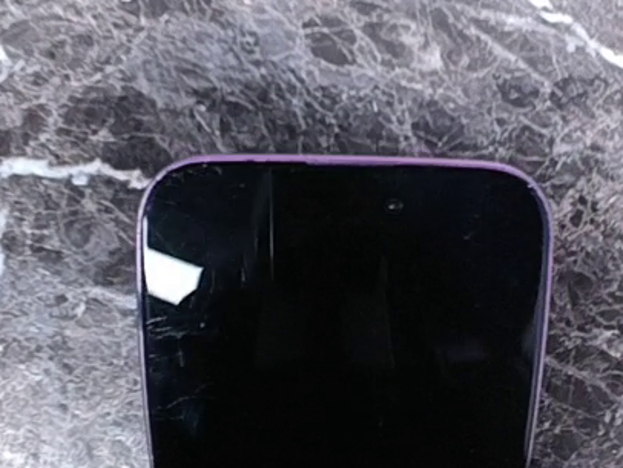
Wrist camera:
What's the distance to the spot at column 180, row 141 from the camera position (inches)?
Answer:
About 5.5in.
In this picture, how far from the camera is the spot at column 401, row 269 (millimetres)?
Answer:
It's roughly 90mm from the lens.
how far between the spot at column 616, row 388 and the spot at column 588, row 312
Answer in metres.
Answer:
I'd say 0.024m.
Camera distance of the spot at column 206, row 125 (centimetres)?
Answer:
The camera is 14.0cm from the spot at column 206, row 125.
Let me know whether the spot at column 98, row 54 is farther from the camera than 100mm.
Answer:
Yes.
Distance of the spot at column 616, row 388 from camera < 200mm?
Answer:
Yes.
